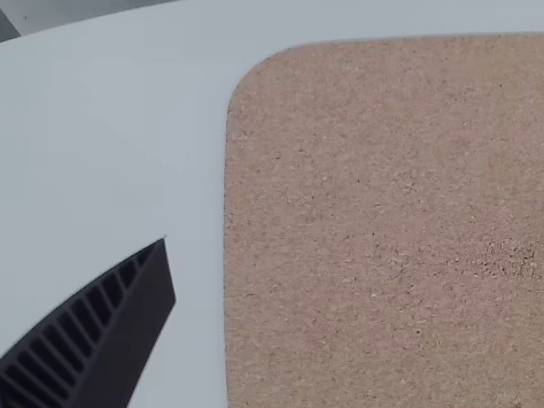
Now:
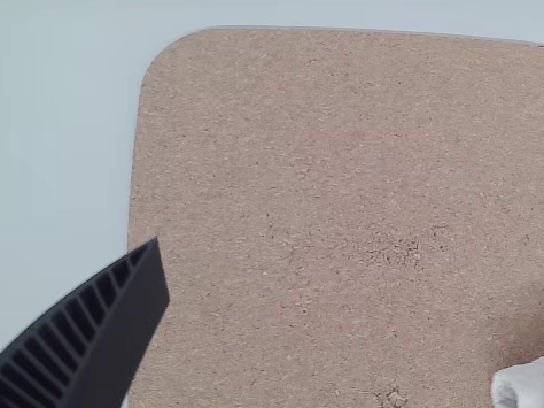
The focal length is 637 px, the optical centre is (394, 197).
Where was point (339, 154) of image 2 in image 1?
[444, 164]
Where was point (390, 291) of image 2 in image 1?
[508, 303]
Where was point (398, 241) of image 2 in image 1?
[513, 251]
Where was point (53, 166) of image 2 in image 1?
[139, 199]
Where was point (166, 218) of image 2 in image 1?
[264, 246]
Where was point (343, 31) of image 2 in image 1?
[436, 37]
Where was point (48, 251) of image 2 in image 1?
hidden
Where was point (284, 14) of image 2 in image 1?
[372, 25]
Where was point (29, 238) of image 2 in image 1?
hidden
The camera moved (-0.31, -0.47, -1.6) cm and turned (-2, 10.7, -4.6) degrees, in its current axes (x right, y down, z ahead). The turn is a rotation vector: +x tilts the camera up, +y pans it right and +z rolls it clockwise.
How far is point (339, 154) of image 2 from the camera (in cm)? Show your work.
Match in image 1: (444, 164)
Lens distortion: small
Without the rotation = (444, 164) rotated by (2, -10.7, 4.6) degrees = (328, 141)
Disparity in y = 141 - 154 = -13 px
Pixels from centre = 141 - 197 = -56 px
Depth = (focal length * move down - pixels from centre * move ahead) / disparity = (637 * (-0.47) - (-56) * (-1.6)) / (-13) = (-299.39 - 89.6) / (-13) = -388.99 / (-13) = 29.9 cm
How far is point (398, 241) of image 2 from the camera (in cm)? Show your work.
Match in image 1: (513, 251)
Lens distortion: small
Without the rotation = (513, 251) rotated by (2, -10.7, 4.6) degrees = (389, 232)
Disparity in x = 389 - 398 = -9 px, too small to triangulate
Depth: about 29.5 cm
